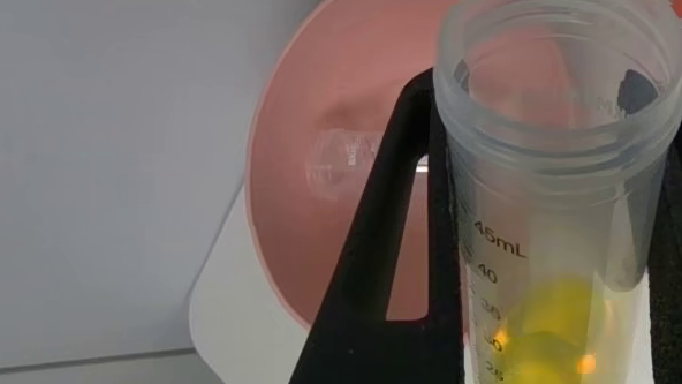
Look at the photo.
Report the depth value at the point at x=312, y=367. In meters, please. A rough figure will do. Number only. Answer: 0.08
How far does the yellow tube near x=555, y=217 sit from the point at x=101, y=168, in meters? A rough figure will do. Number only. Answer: 0.30
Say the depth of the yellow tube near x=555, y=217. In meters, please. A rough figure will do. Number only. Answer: 0.10
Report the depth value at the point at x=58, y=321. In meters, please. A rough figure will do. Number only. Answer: 0.40
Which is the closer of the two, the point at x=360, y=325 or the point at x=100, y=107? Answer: point at x=360, y=325
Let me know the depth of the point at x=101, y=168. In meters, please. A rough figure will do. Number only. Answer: 0.37
